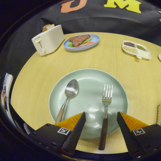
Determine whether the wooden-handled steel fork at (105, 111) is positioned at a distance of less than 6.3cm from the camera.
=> no
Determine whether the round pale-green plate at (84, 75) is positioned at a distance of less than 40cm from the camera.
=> yes
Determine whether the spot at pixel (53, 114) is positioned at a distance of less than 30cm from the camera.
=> yes
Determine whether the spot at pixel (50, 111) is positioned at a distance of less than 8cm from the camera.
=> no
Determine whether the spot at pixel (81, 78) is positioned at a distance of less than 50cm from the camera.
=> yes
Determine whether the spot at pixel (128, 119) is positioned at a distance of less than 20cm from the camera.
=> yes
